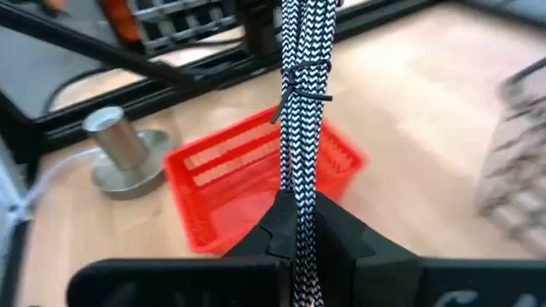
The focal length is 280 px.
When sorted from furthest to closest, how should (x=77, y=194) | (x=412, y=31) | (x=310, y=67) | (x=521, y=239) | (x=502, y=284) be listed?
1. (x=412, y=31)
2. (x=77, y=194)
3. (x=521, y=239)
4. (x=310, y=67)
5. (x=502, y=284)

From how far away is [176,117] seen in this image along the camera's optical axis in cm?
38.8

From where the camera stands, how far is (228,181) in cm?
29.2

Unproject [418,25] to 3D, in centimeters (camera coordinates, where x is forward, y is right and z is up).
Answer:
(46.7, 24.7, 22.1)

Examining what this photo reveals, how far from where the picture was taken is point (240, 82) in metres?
0.419

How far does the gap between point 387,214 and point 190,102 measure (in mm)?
302

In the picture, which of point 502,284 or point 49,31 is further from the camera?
point 49,31

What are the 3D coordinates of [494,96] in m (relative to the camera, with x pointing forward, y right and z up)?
(0.331, 0.268, 0.070)

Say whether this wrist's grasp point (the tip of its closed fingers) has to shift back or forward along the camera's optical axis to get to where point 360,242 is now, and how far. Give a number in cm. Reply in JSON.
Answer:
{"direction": "back", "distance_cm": 4.4}

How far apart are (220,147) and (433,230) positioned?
0.690 ft

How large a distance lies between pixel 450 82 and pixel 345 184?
24.5cm

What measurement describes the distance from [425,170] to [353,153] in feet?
0.326

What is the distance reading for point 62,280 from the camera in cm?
25.0

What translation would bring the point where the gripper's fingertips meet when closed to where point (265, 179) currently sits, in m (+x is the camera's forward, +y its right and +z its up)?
(0.183, -0.019, -0.008)

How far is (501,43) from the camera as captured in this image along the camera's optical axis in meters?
0.401

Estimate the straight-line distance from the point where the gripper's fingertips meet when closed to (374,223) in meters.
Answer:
0.165

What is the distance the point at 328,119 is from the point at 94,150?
1.007ft

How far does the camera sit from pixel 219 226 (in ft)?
0.868

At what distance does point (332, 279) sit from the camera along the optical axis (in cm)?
7.3

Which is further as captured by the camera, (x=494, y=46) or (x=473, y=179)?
(x=494, y=46)

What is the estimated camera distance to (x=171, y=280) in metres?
0.036

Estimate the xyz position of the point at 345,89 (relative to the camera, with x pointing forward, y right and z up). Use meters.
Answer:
(0.378, 0.098, 0.089)

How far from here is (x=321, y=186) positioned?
0.727 feet

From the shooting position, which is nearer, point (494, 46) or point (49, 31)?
point (49, 31)

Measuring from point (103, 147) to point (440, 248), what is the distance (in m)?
0.328

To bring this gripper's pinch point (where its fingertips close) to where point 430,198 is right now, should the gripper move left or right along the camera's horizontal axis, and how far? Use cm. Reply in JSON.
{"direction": "right", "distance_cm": 13.6}

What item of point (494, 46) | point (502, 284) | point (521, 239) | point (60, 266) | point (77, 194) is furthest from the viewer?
point (494, 46)
